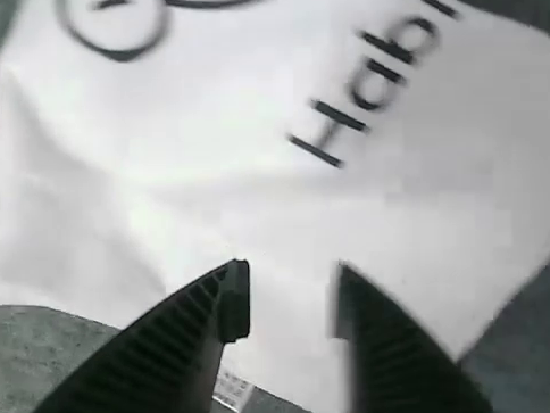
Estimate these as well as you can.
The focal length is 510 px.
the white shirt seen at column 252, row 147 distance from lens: 0.170 m.
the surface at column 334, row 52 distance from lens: 0.154 m.
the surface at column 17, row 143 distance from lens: 0.175 m.
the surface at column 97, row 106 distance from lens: 0.167 m.
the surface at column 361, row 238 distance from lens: 0.186 m.
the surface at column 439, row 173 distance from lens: 0.171 m.
